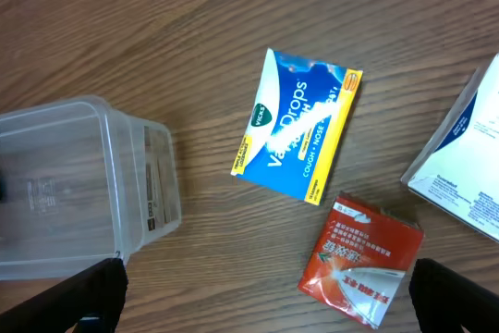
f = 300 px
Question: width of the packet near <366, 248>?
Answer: 2.7 in or so.

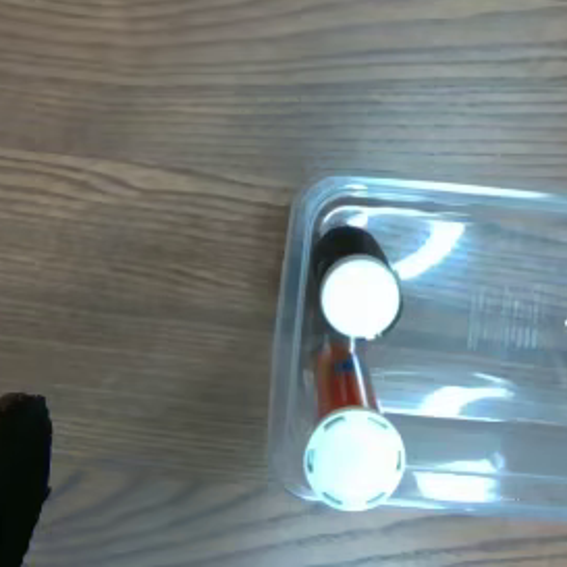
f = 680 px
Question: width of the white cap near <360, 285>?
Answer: 1.1 in or so.

